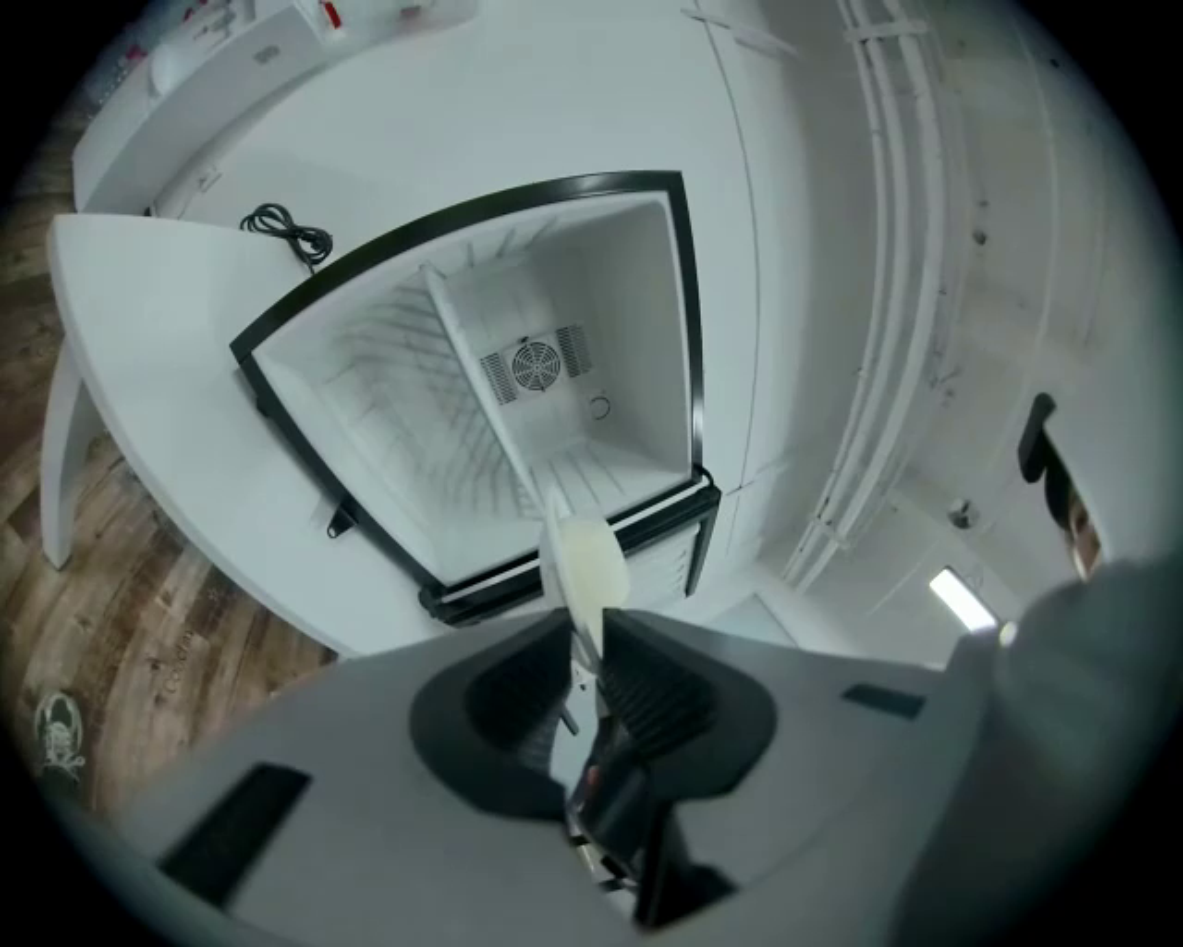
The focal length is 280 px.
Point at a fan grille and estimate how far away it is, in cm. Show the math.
Location: (536, 367)
Endpoints: (518, 383), (553, 348)
Span in pixels = √((553 − 518)² + (383 − 348)²) = 49 px
Real span ≈ 8.3 cm
Distance = focal length × real span ÷ span in pixels = 280 × 8.3 ÷ 49 = 47.4 cm
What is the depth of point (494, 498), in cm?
48.0
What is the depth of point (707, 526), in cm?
43.9
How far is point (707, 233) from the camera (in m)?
0.792
